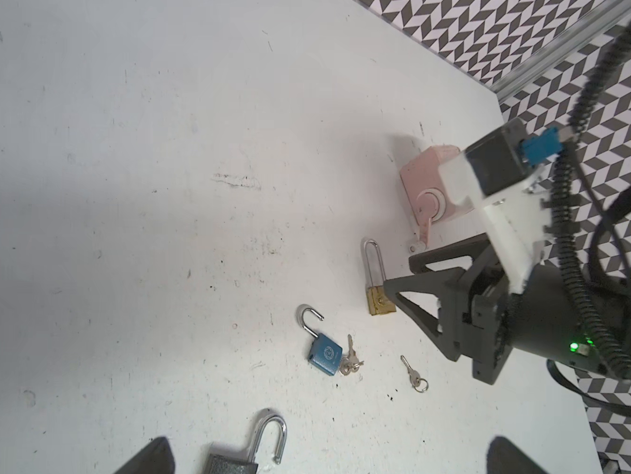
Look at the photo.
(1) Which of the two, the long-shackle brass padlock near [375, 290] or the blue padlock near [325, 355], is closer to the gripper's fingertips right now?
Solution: the blue padlock
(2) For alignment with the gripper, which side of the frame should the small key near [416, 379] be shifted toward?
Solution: left
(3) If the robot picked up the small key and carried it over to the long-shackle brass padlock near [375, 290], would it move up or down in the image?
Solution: up
